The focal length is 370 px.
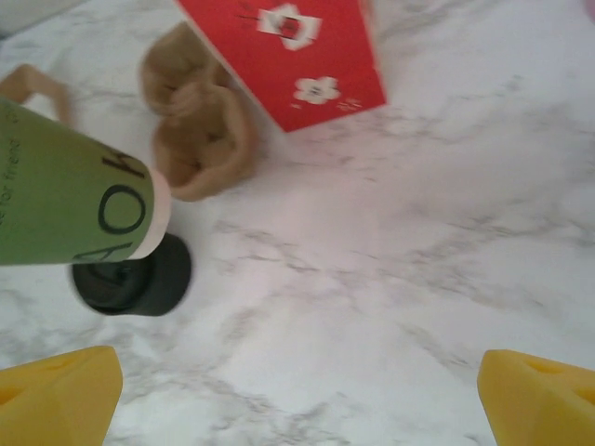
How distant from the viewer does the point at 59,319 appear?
0.438 meters

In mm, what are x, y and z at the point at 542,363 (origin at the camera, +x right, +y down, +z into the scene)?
(55, 31, 81)

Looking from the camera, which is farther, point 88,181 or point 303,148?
point 303,148

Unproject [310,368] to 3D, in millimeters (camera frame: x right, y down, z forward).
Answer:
(11, 119, 304)

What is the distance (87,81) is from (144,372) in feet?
1.465

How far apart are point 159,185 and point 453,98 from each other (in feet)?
0.844

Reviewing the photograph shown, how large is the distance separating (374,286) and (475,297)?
7.6 centimetres

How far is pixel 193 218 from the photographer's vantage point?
397 millimetres

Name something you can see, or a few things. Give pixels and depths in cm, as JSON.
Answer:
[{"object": "lidded coffee", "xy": [74, 190], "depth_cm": 16.6}]

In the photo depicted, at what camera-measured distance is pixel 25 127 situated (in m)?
0.150

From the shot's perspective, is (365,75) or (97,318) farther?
(97,318)

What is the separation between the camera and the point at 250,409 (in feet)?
1.034

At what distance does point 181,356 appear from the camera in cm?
35.6

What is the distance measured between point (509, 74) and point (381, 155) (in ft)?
0.405

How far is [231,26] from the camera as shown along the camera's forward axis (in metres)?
0.246

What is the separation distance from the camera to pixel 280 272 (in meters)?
0.339

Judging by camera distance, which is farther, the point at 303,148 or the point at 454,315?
the point at 303,148

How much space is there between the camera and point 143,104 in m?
0.486
